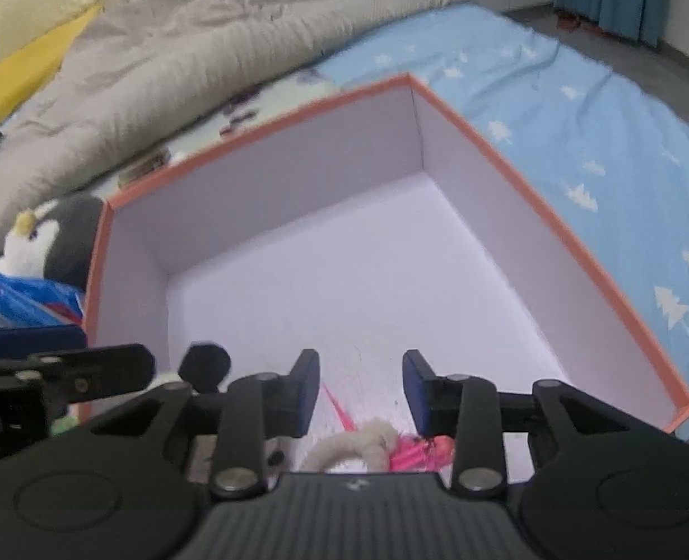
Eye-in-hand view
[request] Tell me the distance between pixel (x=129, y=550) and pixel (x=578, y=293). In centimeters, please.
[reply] 23.6 cm.
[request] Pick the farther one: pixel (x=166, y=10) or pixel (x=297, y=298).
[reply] Pixel (x=166, y=10).
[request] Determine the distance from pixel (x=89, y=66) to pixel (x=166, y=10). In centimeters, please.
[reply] 25.5 cm.
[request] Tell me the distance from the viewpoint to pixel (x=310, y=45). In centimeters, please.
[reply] 61.2 cm.
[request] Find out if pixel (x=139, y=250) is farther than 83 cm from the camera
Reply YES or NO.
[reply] NO.
